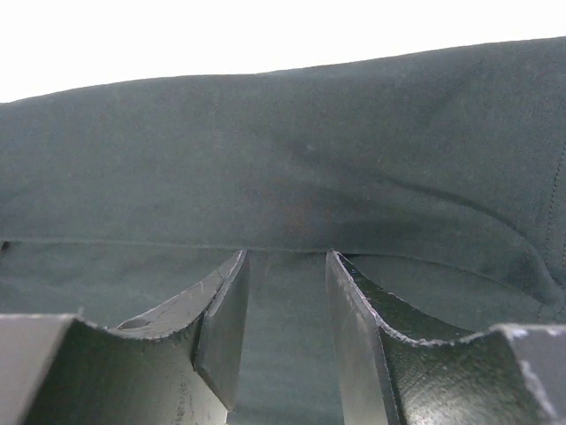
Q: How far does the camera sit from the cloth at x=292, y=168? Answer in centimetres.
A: 17.6 centimetres.
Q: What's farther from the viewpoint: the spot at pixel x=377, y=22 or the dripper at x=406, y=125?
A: Dripper not found.
